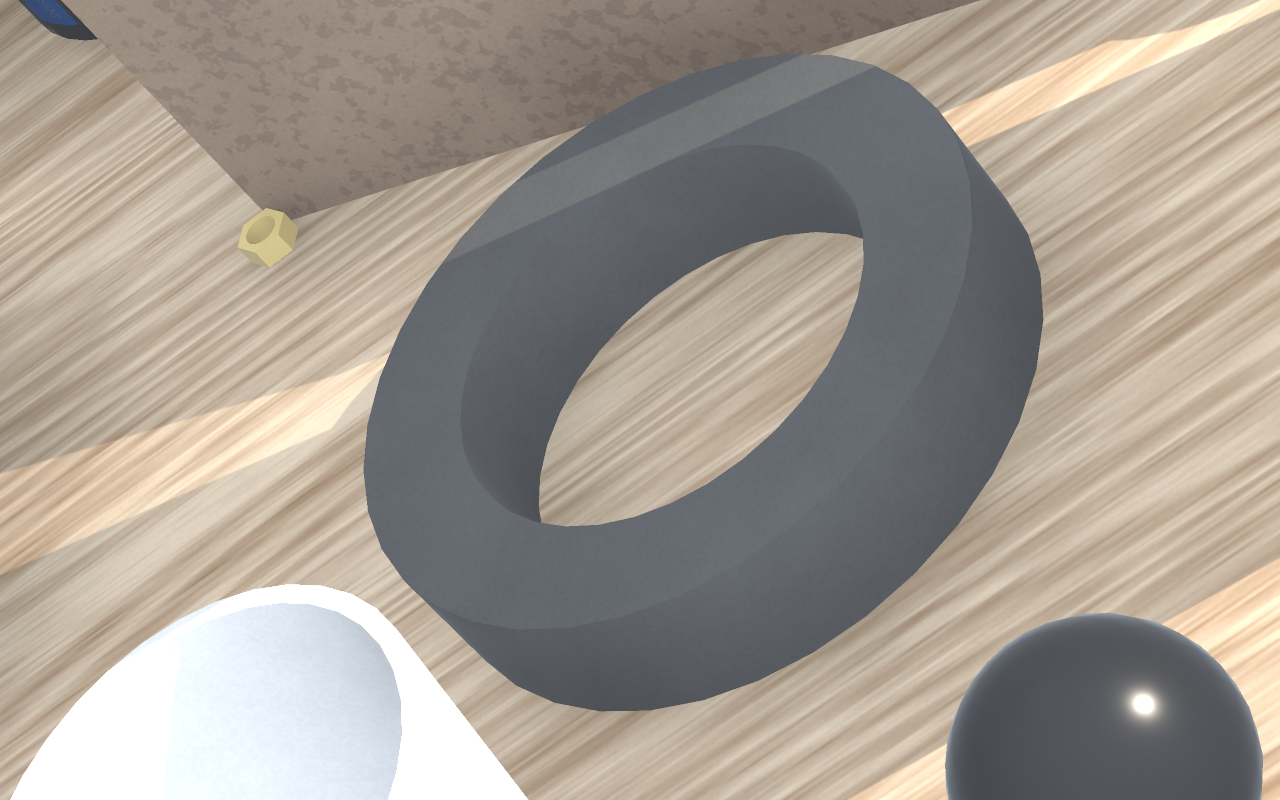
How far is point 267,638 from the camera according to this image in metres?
0.546

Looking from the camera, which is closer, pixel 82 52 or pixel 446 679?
pixel 446 679

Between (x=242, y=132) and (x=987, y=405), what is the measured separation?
0.187 meters

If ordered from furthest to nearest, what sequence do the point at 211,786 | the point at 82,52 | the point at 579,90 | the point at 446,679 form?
the point at 82,52 > the point at 579,90 > the point at 446,679 > the point at 211,786

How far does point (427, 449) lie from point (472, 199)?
8.8 cm

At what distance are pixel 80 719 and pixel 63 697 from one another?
0.166 m

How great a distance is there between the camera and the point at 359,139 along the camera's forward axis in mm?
740

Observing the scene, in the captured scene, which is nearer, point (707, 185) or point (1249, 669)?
point (1249, 669)

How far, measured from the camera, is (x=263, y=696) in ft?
1.819

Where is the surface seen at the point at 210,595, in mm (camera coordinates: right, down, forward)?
(-76, 34, 706)

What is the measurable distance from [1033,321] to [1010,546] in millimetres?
42

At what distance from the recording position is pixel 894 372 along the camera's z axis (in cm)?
60.8

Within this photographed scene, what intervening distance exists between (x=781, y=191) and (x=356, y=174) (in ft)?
0.362

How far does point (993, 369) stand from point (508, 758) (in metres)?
0.100

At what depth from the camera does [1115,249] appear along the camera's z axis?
0.634 metres

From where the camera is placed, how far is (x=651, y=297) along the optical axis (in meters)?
0.689

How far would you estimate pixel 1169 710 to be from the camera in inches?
20.64

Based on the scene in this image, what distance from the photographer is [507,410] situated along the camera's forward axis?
672 millimetres

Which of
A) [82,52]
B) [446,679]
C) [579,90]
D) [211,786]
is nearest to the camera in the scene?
[211,786]

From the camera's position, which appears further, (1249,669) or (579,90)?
(579,90)

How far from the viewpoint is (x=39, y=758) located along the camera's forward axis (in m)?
0.547

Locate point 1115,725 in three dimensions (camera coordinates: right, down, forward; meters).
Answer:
(0.062, 0.042, 0.522)

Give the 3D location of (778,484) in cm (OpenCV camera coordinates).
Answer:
(2.1, 1.3, 60.7)
